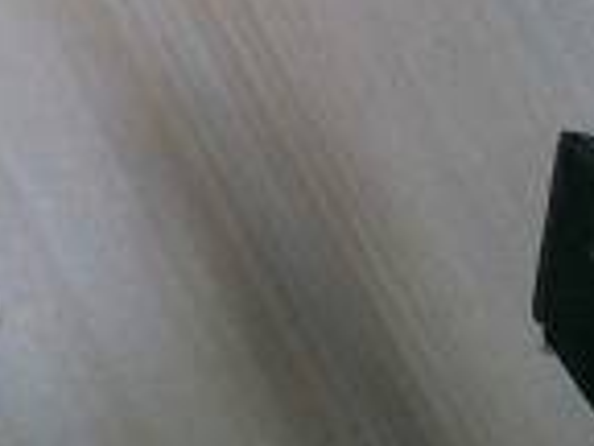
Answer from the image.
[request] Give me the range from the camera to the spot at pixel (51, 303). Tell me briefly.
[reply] I'd estimate 148 mm.
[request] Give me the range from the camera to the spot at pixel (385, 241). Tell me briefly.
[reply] I'd estimate 151 mm.
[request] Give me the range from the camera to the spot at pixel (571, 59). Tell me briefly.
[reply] I'd estimate 149 mm.
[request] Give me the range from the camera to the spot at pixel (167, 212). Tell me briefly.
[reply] I'd estimate 148 mm.
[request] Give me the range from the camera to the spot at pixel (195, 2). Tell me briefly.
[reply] I'd estimate 143 mm.
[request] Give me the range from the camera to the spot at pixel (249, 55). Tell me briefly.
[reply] I'd estimate 145 mm.
